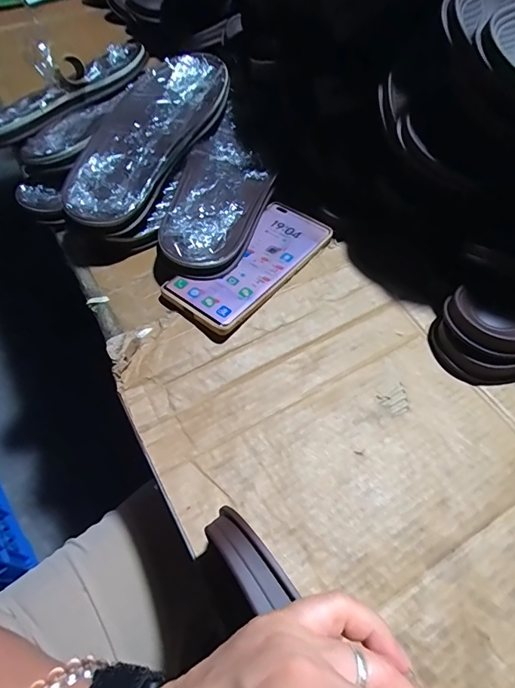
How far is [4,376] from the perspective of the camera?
127.1 centimetres

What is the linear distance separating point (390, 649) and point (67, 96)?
0.598m

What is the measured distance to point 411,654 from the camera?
247 millimetres

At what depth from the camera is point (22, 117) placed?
0.478 metres

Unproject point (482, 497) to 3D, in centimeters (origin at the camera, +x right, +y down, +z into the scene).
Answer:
(15.6, 10.7, 29.4)

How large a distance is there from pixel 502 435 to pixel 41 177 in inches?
18.82

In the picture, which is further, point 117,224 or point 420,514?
point 117,224

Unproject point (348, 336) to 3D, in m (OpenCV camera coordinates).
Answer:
(0.080, -0.007, 0.371)

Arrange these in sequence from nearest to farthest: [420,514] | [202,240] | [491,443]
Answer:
[420,514]
[491,443]
[202,240]

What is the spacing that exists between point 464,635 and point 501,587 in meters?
0.039

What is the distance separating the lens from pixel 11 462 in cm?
111.2

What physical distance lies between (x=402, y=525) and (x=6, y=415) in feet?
3.986

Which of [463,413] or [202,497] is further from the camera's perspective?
[463,413]

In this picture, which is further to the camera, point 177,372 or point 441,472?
point 177,372

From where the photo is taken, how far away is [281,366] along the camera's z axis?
352 millimetres

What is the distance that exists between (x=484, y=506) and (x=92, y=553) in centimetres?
35.1

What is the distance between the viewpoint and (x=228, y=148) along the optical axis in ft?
1.501

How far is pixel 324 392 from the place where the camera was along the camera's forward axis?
13.45 inches

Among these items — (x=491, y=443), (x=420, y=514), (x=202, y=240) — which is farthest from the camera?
(x=202, y=240)

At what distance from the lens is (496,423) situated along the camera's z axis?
1.070 ft

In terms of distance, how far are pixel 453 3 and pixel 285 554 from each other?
1.241 feet

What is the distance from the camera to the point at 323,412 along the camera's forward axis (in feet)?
1.089

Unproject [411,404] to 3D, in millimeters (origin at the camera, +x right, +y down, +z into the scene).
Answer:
(122, 48, 335)
